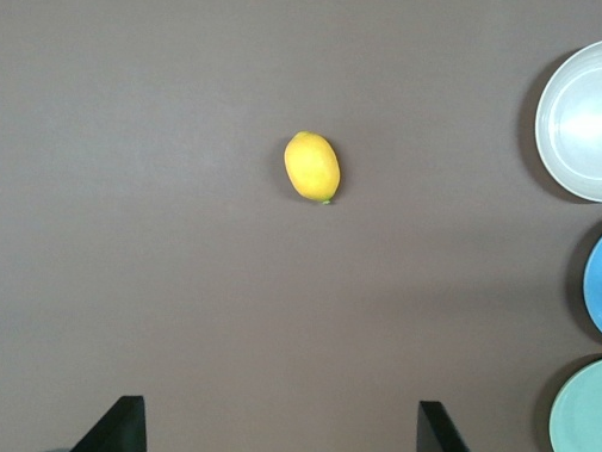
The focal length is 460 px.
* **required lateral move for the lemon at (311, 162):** Right
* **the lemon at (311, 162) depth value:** 54 centimeters
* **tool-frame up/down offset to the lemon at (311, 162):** Up: 13 centimeters
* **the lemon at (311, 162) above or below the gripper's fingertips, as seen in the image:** Above
